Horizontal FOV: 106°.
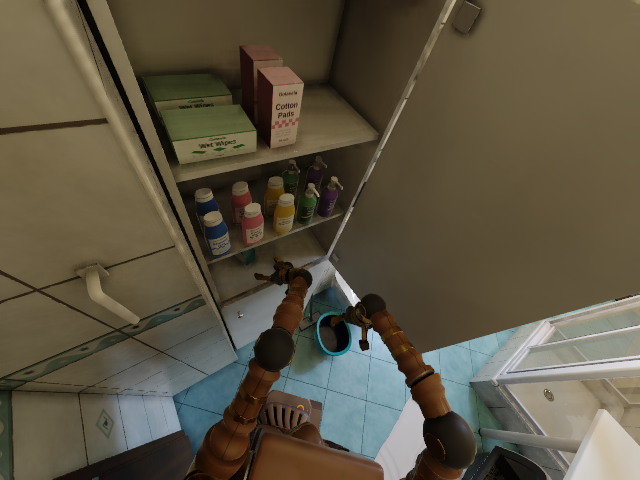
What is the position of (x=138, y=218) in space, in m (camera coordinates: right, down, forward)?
(-0.274, -0.032, 0.363)

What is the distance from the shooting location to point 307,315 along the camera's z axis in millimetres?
2023

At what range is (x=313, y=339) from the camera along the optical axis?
193.0cm

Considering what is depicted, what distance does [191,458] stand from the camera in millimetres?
1366

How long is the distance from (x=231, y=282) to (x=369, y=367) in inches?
56.77

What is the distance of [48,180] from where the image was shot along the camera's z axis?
10.41 inches

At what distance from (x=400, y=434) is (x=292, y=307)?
68.16 inches

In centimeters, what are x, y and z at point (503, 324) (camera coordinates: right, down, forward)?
(44.7, 20.6, 58.7)

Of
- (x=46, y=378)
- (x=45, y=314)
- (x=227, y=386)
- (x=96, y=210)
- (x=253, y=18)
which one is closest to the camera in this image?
(x=96, y=210)

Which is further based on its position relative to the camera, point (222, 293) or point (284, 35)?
point (222, 293)

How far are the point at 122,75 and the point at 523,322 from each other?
832mm

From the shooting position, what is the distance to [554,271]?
1.508ft

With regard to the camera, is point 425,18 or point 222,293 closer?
point 425,18

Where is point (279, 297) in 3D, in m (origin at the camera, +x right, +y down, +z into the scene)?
(-0.210, 0.298, 1.251)

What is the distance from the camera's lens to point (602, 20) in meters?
0.309

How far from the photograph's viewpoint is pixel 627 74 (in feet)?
1.018

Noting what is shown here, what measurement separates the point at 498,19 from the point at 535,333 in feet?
8.402

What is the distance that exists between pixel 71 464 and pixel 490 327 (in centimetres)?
113.1

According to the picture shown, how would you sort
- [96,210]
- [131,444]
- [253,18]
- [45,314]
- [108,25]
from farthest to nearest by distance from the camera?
[131,444] → [253,18] → [45,314] → [96,210] → [108,25]

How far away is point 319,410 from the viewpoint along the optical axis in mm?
1574

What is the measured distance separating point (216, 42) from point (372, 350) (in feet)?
6.826

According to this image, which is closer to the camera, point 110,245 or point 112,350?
point 110,245

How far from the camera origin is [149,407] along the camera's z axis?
1.177 m
